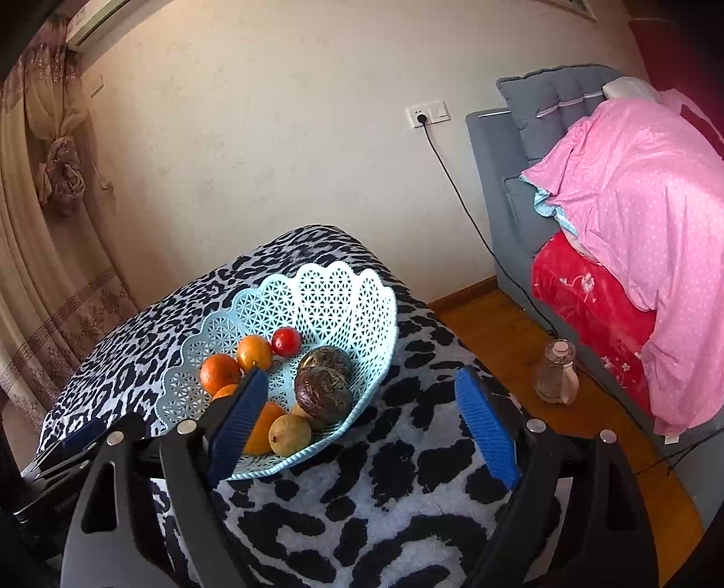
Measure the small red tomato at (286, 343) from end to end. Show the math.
Physical size ≈ 2.8 cm
Edge pixels: (286, 327), (286, 357)
Apparent size = 357 − 327 = 30 px
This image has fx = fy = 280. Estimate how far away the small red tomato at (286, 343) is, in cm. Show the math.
Depth = focal length × physical size / apparent size = 280 × 2.8 / 30 = 26.1 cm
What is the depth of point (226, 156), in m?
0.878
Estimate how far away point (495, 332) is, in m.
1.096
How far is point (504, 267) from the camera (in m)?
1.161
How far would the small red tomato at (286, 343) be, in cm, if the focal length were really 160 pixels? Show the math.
Depth = focal length × physical size / apparent size = 160 × 2.8 / 30 = 14.9 cm
